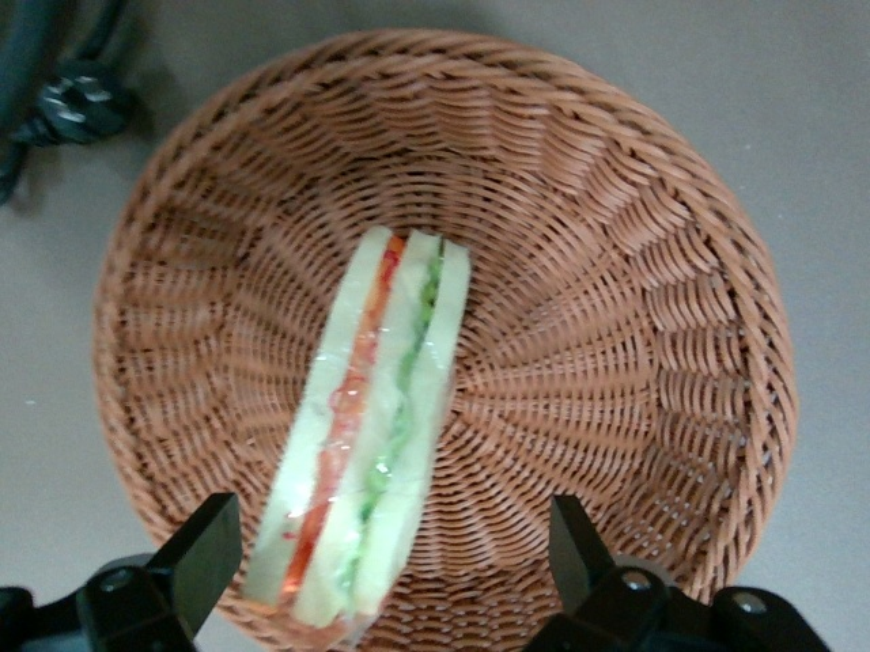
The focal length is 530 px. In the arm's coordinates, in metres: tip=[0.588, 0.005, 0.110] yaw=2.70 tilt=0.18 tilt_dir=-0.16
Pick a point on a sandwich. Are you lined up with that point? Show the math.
Sandwich: pixel (371, 438)
Where the gripper would land: (409, 480)
Offset right in the picture ~ -0.013 m
Offset up in the picture ~ 0.014 m
Picture right, in the arm's axes = (cos(yaw), sin(yaw)) = (cos(2.70), sin(2.70)) = (-0.904, 0.427)
Picture up, in the arm's axes = (-sin(yaw), cos(yaw)) = (-0.427, -0.904)
Move = offset right * picture right + offset up * picture up = -0.013 * (-0.904, 0.427) + 0.014 * (-0.427, -0.904) = (0.006, -0.018) m
New position = tip + move = (0.588, 0.005) + (0.006, -0.018) = (0.594, -0.013) m
Distance to move = sqrt(0.006**2 + (-0.018)**2) = 0.019 m
Lined up (within 0.02 m)? 0.019 < 0.02, so yes
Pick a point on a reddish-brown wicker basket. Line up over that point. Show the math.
Reddish-brown wicker basket: pixel (640, 340)
Where the gripper would land: (409, 480)
Offset right in the picture ~ 0.087 m
Offset up in the picture ~ 0.033 m
Picture right, in the arm's axes = (cos(yaw), sin(yaw)) = (cos(2.70), sin(2.70)) = (-0.904, 0.427)
Picture up, in the arm's axes = (-sin(yaw), cos(yaw)) = (-0.427, -0.904)
Move = offset right * picture right + offset up * picture up = 0.087 * (-0.904, 0.427) + 0.033 * (-0.427, -0.904) = (-0.093, 0.007) m
New position = tip + move = (0.588, 0.005) + (-0.093, 0.007) = (0.495, 0.012) m
Distance to move = sqrt((-0.093)**2 + 0.007**2) = 0.093 m
Lined up already (within 0.02 m)? 0.093 >= 0.02, so no
